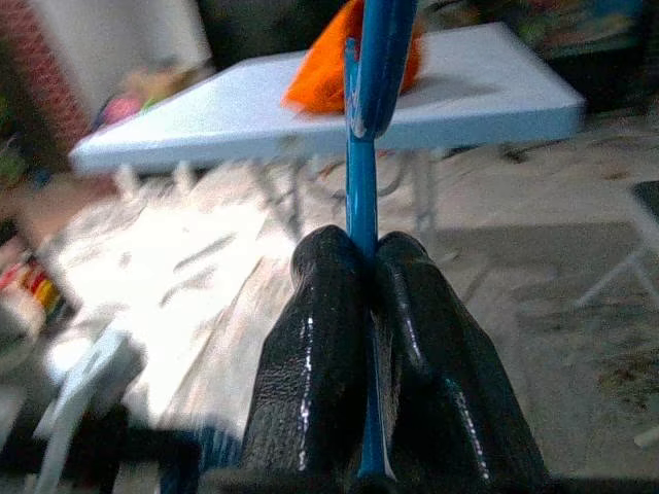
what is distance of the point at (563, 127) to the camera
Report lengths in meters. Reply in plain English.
The point at (563, 127) is at a depth of 0.522 meters.
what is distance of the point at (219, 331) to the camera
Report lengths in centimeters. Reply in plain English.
The point at (219, 331) lies at roughly 132.9 centimeters from the camera.
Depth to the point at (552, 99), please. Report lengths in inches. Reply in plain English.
Measured from the camera, the point at (552, 99) is 20.5 inches away.
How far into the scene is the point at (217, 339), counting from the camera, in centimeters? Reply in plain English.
The z-distance from the camera to the point at (217, 339) is 130.4 centimeters.
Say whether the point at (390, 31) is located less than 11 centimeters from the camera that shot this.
Yes
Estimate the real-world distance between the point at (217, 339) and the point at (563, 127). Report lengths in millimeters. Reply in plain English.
As the crow flies, the point at (217, 339) to the point at (563, 127) is 1108 millimeters.
